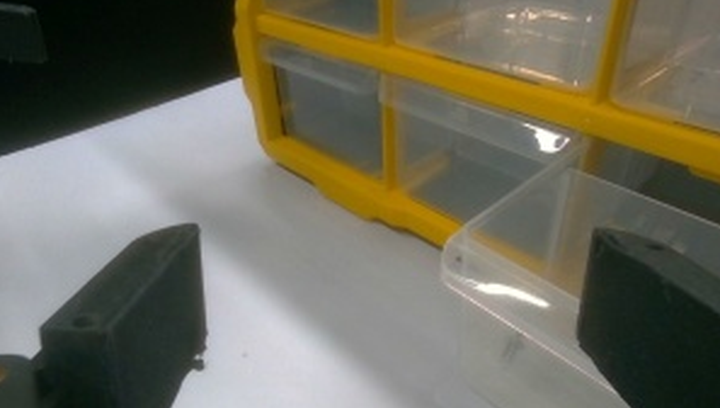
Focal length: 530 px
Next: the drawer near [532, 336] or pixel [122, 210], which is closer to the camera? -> the drawer near [532, 336]
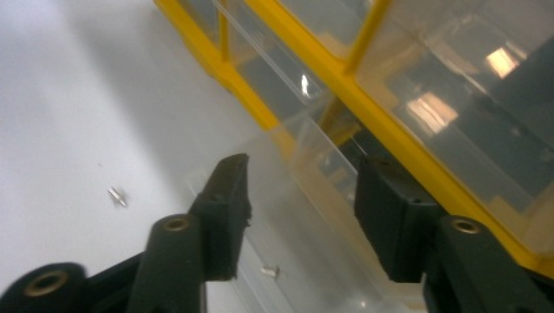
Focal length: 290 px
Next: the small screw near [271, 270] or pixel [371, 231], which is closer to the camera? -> pixel [371, 231]
